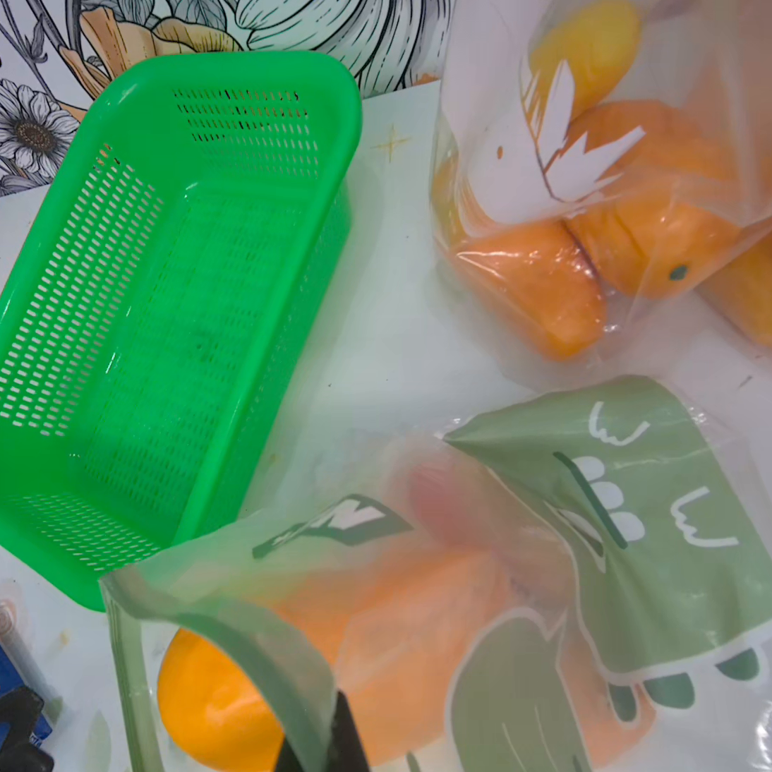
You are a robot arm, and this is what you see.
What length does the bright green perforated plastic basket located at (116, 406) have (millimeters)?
363 millimeters
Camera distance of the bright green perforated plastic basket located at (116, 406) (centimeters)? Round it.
43 centimeters
